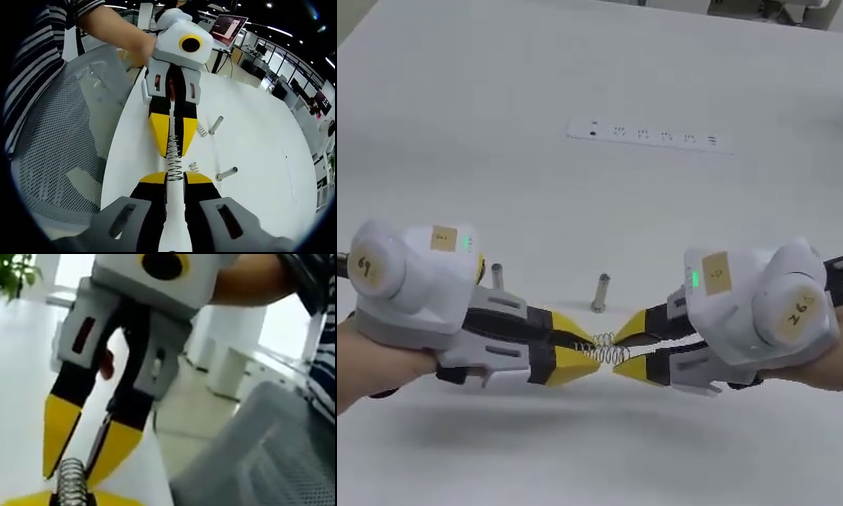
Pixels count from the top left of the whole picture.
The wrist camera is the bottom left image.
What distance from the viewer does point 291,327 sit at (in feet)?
13.038

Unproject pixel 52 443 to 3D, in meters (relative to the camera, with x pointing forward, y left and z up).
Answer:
(0.126, 0.060, -0.035)

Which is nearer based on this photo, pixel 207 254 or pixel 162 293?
pixel 207 254

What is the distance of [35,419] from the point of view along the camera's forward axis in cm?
31.3

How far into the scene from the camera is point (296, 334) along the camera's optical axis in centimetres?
390.3

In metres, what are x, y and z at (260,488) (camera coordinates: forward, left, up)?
(0.233, -0.102, -0.105)

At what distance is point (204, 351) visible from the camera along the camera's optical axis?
195.85 inches

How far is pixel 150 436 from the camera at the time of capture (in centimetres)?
38.6

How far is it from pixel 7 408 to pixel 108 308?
9.91 inches

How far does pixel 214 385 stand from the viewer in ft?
12.624

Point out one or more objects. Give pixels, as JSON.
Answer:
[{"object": "spring", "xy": [72, 490]}]

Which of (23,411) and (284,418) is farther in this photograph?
(23,411)

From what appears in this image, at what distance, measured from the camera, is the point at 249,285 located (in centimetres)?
30.6

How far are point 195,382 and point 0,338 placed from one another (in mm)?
3712

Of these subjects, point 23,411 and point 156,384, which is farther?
point 23,411

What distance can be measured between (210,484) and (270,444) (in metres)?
0.077

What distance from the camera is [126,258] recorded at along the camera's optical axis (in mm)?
131

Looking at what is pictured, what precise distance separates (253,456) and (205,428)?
8.014 feet
